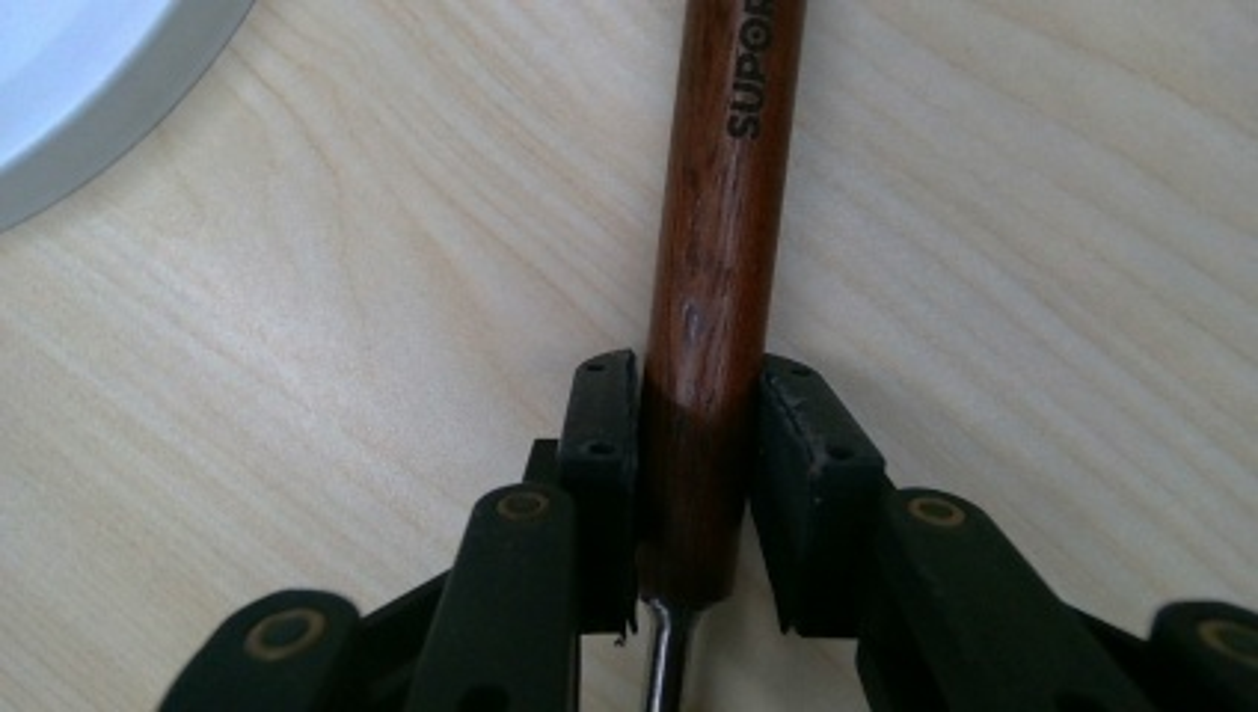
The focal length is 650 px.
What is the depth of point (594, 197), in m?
0.109
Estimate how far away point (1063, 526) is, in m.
0.109
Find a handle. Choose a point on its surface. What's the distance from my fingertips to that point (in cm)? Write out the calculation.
Where the fingertips would meet: at (679, 393), depth ≈ 11.2 cm
Handle: at (719, 268), depth ≈ 7.8 cm
Ahead = object depth - fingertip depth = 7.8 - 11.2 = -3.4 cm
Right of the fingertips ≈ 0.2 cm
Down from the fingertips ≈ -1.7 cm
Straight-line distance = √(ahead² + right² + down²) = √((-3.4)² + 0.2² + (-1.7)²) = 3.8 cm
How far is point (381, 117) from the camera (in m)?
0.110
